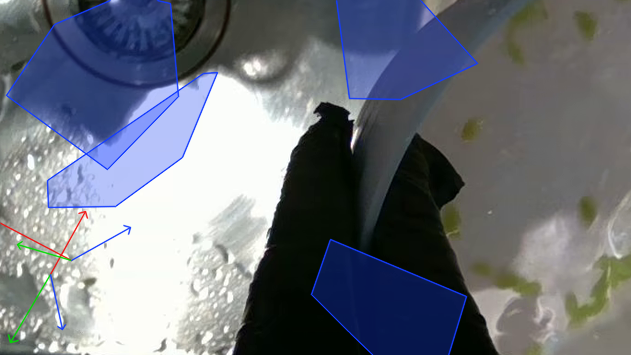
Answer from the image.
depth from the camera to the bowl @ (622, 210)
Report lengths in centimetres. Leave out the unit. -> 17.8
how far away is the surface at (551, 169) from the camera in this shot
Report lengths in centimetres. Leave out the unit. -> 17.0
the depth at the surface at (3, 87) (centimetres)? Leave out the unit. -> 38.8
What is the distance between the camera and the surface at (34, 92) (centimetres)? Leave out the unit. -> 39.4
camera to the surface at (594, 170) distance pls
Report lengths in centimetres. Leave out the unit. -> 17.2
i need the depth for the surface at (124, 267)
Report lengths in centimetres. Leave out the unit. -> 44.1
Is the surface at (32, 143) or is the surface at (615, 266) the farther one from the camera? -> surface at (32, 143)
